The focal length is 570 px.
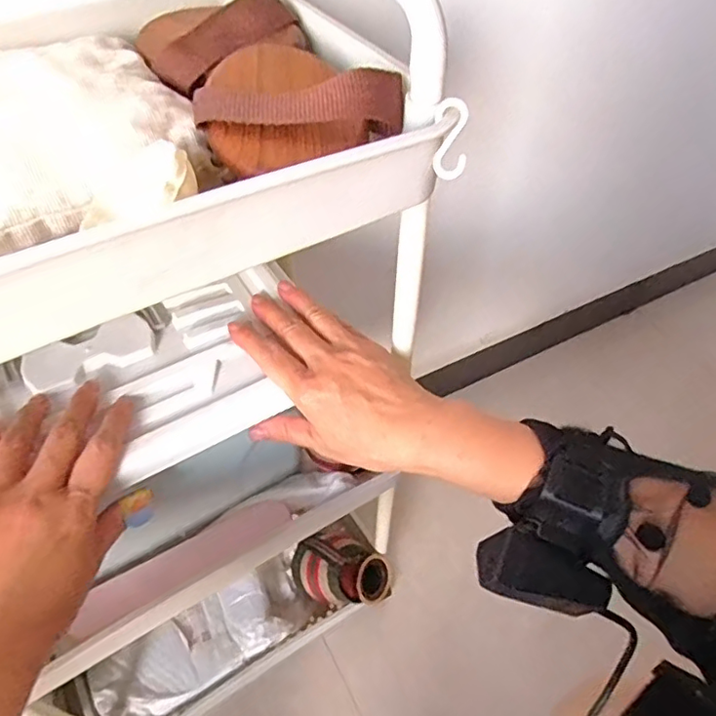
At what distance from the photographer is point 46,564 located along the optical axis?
28.3cm

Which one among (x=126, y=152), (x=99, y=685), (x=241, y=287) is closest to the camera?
(x=126, y=152)

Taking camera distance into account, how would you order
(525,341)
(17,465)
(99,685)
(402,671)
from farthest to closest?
(525,341) > (402,671) > (99,685) > (17,465)

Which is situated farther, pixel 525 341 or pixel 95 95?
pixel 525 341

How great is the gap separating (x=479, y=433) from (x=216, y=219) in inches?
7.45

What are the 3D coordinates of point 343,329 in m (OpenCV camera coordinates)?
(-0.009, -0.019, 0.384)

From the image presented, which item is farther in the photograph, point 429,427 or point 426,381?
point 426,381

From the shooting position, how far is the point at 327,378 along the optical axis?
35.0 centimetres

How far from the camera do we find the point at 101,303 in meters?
0.240

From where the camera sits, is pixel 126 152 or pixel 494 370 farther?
pixel 494 370

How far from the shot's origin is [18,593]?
270 millimetres

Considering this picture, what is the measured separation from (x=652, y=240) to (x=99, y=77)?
29.57 inches

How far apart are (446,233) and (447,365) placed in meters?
0.219

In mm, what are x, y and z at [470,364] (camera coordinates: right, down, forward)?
(181, 10, 924)

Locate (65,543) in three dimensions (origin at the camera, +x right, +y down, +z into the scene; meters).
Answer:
(-0.149, 0.095, 0.293)

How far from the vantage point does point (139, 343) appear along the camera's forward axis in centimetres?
38.9

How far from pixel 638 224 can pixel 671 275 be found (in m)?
0.131

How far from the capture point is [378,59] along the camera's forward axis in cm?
29.4

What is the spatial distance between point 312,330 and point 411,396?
0.084 metres

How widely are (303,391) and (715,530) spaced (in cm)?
23.7

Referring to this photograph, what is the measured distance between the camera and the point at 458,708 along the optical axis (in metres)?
0.671

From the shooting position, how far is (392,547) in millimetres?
764

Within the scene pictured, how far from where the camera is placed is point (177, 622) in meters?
0.645
